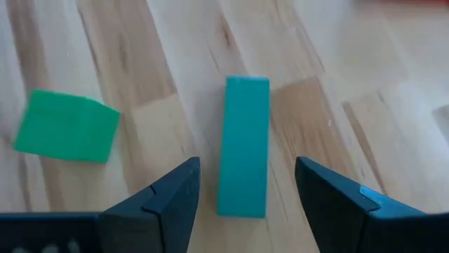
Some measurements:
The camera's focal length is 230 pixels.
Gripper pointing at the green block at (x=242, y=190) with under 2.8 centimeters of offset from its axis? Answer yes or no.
Yes

